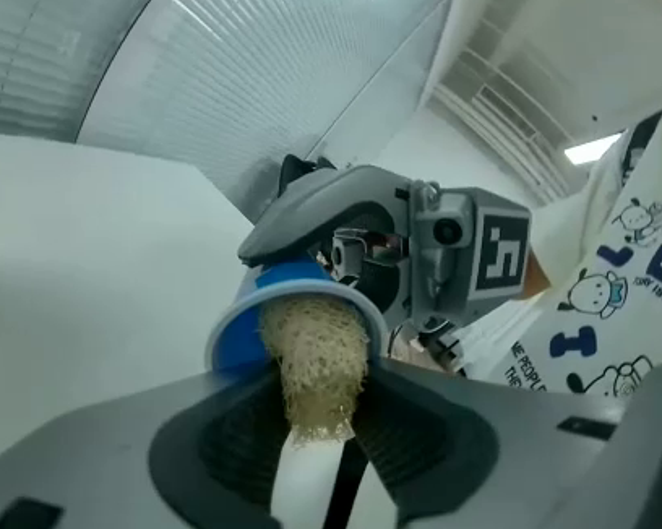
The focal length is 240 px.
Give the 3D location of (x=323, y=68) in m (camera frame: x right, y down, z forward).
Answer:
(-0.017, -0.717, 0.731)

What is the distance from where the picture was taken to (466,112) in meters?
2.616

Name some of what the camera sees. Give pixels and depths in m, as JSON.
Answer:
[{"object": "tan sponge", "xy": [313, 365], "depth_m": 0.082}]

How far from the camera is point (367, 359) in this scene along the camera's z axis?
0.304 feet

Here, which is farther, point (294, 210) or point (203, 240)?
point (203, 240)

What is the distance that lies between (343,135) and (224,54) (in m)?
1.170

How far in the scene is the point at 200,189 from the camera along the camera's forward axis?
476 millimetres

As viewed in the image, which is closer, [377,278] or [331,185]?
[331,185]

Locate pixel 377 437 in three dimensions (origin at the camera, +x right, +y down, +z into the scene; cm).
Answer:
(1.8, 6.6, 8.4)

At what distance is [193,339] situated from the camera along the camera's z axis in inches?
9.14

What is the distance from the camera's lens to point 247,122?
664mm

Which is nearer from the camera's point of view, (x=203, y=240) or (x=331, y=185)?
(x=331, y=185)

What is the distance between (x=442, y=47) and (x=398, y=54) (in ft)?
3.187

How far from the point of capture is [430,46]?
4.430 feet

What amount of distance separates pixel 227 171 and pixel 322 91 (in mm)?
513

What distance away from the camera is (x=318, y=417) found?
0.288 ft

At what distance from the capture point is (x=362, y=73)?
990 mm

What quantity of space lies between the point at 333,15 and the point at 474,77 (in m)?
3.106
